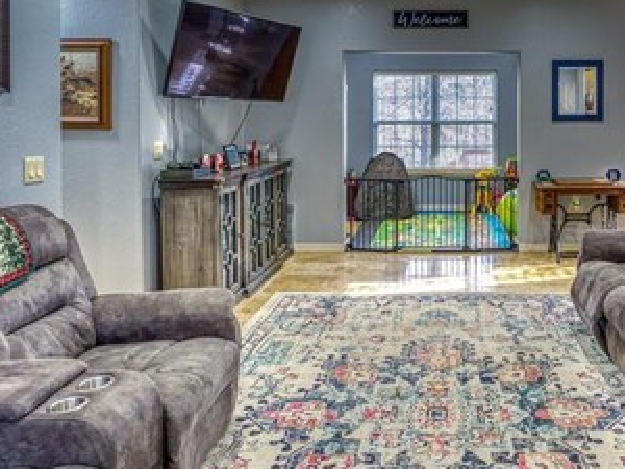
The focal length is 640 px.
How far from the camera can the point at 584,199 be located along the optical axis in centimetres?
628

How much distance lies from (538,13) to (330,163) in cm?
272

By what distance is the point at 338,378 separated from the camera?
3.57 m

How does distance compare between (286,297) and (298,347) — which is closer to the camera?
(298,347)

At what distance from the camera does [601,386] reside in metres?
3.17

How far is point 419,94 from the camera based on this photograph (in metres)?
9.84

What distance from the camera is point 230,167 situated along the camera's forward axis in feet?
18.2

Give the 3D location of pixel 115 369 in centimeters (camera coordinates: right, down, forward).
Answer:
(-67, 47, 257)

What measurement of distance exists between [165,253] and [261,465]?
8.15 ft

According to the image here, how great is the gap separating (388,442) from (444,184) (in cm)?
738

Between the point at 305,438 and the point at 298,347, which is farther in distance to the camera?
the point at 298,347

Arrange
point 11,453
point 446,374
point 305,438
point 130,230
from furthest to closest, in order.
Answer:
point 130,230 → point 446,374 → point 305,438 → point 11,453

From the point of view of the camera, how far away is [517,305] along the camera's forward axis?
182 inches

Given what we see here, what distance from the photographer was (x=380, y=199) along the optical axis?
848 centimetres

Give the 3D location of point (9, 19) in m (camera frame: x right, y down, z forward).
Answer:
(-1.27, -0.94, 3.00)

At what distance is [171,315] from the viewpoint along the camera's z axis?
300 centimetres

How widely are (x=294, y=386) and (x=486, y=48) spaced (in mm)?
4355

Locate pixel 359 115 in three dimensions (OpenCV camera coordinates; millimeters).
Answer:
(768, -1899, 10069)

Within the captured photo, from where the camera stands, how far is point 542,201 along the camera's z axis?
6.20 m

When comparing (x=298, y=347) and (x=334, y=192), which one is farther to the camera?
(x=334, y=192)

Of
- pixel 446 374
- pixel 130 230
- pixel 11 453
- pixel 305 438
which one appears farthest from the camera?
pixel 130 230

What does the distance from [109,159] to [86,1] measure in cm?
109

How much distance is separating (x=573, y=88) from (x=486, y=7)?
4.16 ft
